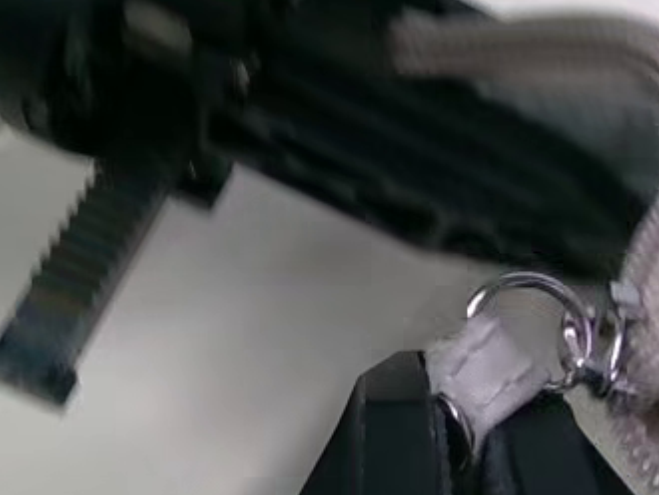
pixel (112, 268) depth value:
0.10 meters.
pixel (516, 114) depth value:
0.11 meters.
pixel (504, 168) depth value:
0.11 meters.
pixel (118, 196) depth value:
0.10 meters.
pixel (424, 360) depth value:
0.08 meters.
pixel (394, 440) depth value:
0.07 meters.
